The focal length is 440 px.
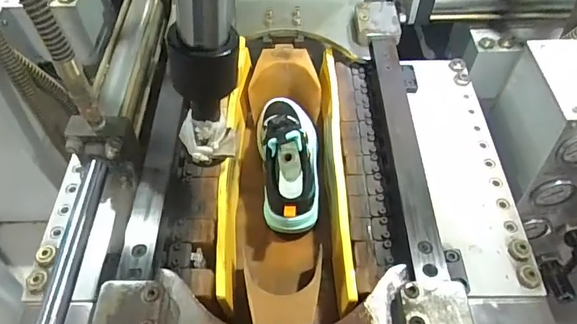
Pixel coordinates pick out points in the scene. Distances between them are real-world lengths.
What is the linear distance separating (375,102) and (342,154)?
0.332ft

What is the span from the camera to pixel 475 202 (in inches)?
20.96

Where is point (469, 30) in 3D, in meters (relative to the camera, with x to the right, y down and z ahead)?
(0.301, -0.218, 0.728)

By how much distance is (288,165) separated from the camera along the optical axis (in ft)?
1.77

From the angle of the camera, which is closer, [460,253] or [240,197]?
[460,253]

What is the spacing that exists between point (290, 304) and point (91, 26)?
519mm

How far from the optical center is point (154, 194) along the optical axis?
0.48 meters

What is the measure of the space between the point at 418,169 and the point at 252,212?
0.771 ft

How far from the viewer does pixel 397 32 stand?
2.122 feet

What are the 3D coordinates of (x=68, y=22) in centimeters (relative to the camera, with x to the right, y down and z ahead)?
(-32.2, -20.3, 63.9)

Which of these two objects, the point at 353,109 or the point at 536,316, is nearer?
the point at 536,316

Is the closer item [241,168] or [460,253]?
[460,253]

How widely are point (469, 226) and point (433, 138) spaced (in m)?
0.14

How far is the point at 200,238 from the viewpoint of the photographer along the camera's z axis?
1.639ft

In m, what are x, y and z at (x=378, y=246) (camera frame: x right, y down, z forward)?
(0.101, 0.095, 0.492)

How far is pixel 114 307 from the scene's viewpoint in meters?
0.40

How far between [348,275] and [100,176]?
0.29m

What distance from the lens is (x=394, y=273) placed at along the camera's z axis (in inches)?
17.31

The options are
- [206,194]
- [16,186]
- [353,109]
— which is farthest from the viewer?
[16,186]

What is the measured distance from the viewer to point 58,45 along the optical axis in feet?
1.33

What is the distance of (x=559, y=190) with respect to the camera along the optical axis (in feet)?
1.85

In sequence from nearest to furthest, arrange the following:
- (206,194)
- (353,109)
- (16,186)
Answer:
(206,194) < (353,109) < (16,186)

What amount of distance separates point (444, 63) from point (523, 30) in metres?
0.21
